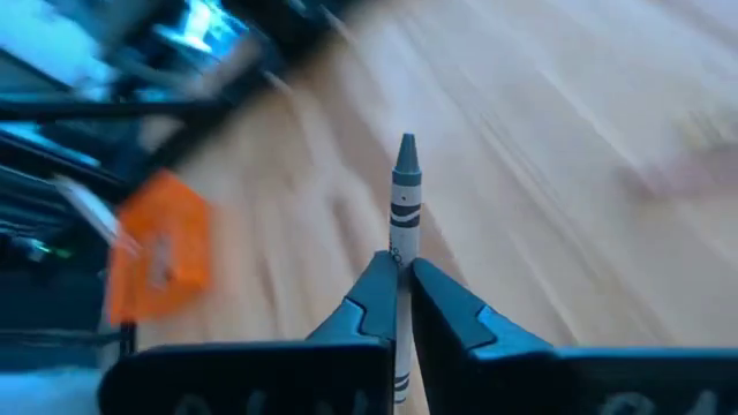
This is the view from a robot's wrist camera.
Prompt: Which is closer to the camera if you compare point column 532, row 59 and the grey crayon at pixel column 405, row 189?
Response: grey crayon at pixel column 405, row 189

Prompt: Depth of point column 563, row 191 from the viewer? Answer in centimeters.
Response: 25.9

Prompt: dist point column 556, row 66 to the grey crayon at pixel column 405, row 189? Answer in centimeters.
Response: 26.3

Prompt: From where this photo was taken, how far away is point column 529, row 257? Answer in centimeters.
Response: 25.6

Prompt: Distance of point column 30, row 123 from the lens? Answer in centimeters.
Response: 45.2

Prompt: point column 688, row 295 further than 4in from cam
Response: Yes

